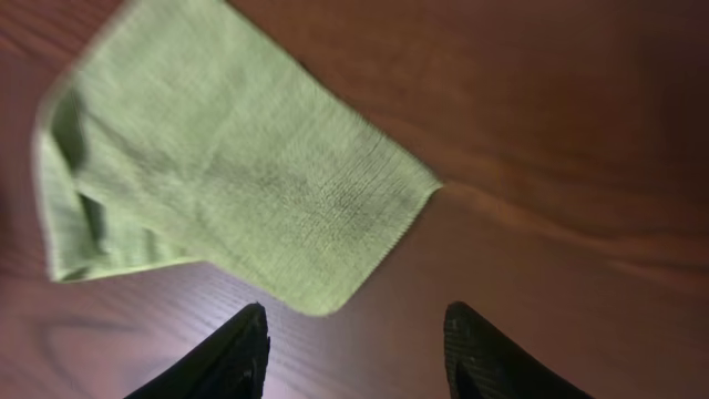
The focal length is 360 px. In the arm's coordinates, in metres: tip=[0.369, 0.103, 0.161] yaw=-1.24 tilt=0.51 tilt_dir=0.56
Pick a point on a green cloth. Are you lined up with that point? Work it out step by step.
Green cloth: at (211, 162)
Going straight down, the gripper lands at: (381, 261)
Offset right in the picture ≈ -0.137 m
Offset up in the picture ≈ 0.076 m
Picture right, in the arm's axes = (cos(yaw), sin(yaw)) = (cos(-1.24), sin(-1.24)) = (0.325, -0.946)
Picture up, in the arm's axes = (-sin(yaw), cos(yaw)) = (0.946, 0.325)
Move = offset right × picture right + offset up × picture up = -0.137 × (0.325, -0.946) + 0.076 × (0.946, 0.325) = (0.027, 0.154) m
Target = tip + move = (0.369, 0.103) + (0.027, 0.154) = (0.396, 0.257) m
Length of the move = √(0.027² + 0.154²) = 0.156 m
Lined up (within 0.02 m)? 0.156 ≥ 0.02, so no
